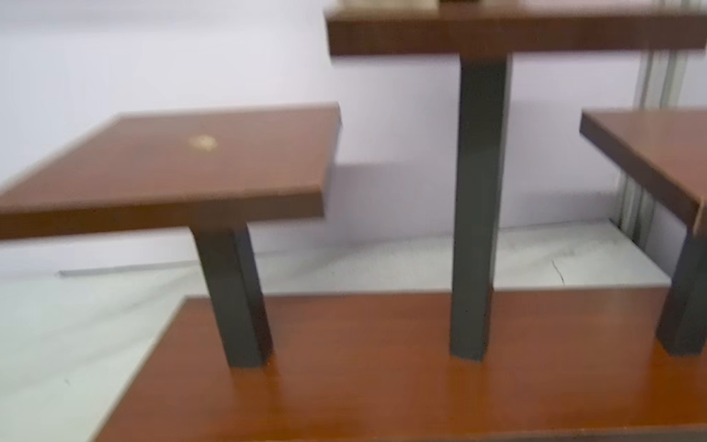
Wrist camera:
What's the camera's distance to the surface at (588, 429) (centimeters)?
About 27 centimeters.

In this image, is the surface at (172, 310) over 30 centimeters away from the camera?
Yes.

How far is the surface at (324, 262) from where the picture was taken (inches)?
About 20 inches.

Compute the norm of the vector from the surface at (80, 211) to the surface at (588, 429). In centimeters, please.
About 29 centimeters.

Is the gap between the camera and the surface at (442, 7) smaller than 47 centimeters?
Yes.

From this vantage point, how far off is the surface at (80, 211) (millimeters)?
About 240 millimeters.

